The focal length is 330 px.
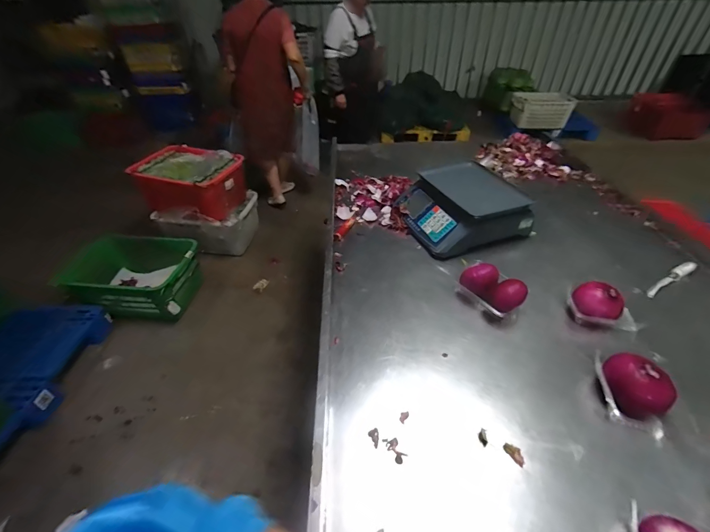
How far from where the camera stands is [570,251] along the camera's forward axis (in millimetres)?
999

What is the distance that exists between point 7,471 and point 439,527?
171.8 cm

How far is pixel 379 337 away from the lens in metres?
0.769

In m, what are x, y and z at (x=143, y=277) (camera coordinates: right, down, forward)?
(-1.356, 0.073, 2.089)

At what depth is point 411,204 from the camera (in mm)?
1130

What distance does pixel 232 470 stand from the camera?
1.328 m

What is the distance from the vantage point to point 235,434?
1404 mm

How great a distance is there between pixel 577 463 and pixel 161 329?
72.27 inches

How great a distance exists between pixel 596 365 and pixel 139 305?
77.72 inches

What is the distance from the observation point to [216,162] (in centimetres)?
218.0

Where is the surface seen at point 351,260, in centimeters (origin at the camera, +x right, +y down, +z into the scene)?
(-1.0, -1.7, 98.6)

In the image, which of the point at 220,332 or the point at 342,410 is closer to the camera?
the point at 342,410

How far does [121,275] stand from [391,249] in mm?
1855

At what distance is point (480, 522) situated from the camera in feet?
1.661

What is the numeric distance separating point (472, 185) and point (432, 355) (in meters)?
0.695

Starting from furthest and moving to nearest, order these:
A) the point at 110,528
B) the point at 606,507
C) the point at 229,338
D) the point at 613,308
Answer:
the point at 229,338 → the point at 613,308 → the point at 606,507 → the point at 110,528

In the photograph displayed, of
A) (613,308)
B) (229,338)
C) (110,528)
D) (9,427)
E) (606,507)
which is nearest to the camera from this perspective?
(110,528)

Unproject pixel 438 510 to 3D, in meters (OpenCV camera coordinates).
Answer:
(0.133, 0.388, 0.517)

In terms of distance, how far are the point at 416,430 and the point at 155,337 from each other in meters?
1.588

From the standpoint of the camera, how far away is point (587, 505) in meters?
0.519

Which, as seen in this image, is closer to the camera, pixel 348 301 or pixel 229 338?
pixel 348 301

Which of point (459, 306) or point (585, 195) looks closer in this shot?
point (459, 306)

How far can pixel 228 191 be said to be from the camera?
209.4cm
